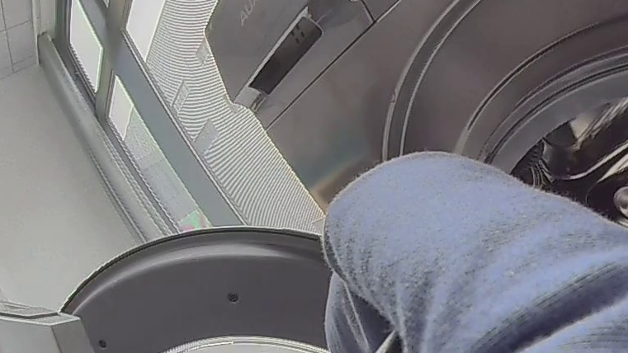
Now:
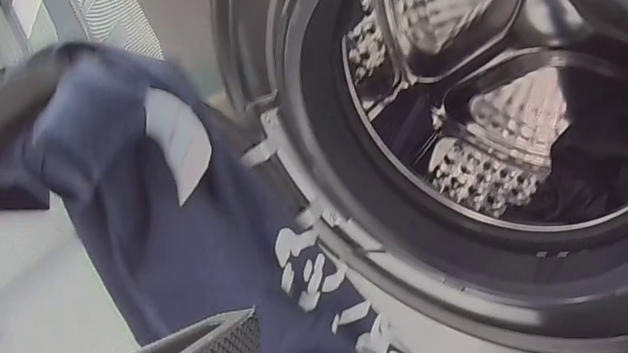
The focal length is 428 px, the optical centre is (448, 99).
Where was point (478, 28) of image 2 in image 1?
[622, 124]
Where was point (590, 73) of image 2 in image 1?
out of view
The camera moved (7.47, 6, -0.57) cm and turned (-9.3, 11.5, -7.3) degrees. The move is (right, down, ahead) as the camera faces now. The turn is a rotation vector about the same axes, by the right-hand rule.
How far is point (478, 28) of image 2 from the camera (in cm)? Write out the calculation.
Same point in image 1: (622, 124)
Lens distortion: too large to triangulate
Depth ~ 56.7 cm
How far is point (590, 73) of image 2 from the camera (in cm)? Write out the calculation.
Same point in image 1: out of view, so can't triangulate
Depth ~ 52.2 cm
